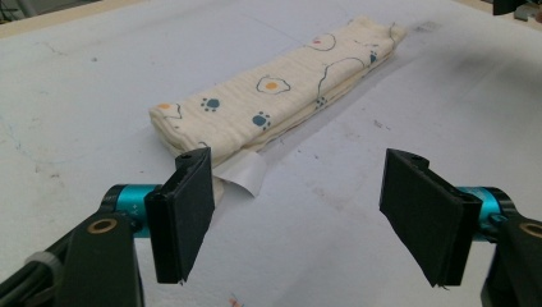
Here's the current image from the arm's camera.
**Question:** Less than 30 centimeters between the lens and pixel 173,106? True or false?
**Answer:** true

